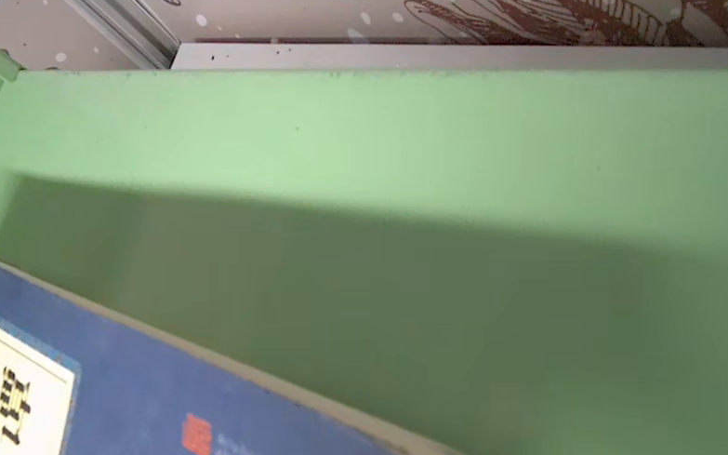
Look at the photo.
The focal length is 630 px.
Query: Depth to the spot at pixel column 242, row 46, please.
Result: about 644 mm
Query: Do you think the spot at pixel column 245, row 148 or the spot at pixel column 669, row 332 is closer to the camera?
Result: the spot at pixel column 669, row 332
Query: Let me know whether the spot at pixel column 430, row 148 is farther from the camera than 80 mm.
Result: yes
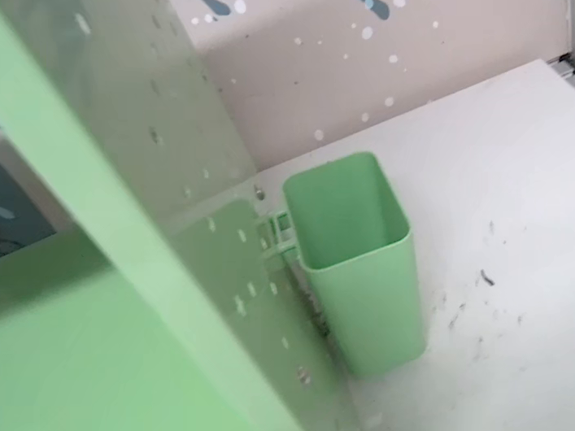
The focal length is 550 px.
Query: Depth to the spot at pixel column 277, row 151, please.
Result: about 587 mm
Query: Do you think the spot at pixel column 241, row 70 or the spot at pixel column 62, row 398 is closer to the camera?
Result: the spot at pixel column 62, row 398
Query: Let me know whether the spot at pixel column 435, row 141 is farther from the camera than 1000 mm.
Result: no
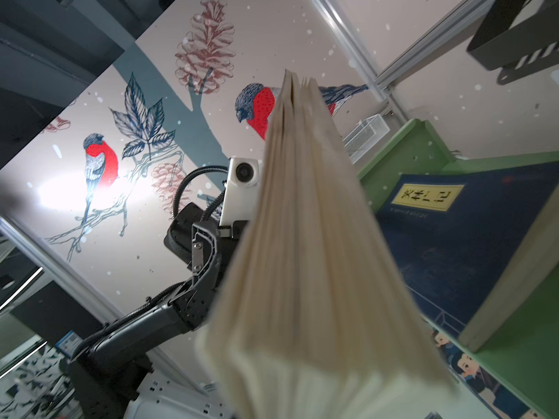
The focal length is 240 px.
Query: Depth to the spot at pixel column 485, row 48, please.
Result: about 256 mm
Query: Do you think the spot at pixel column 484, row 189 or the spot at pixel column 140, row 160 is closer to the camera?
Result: the spot at pixel column 484, row 189
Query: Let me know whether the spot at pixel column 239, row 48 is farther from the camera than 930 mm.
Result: no
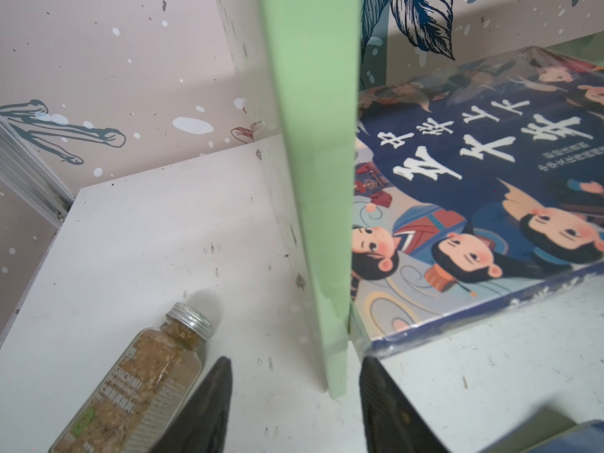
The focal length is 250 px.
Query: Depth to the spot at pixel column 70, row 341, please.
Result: about 264 mm
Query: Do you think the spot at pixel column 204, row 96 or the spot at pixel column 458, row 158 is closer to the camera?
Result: the spot at pixel column 458, row 158
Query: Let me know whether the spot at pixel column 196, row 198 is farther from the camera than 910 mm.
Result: no
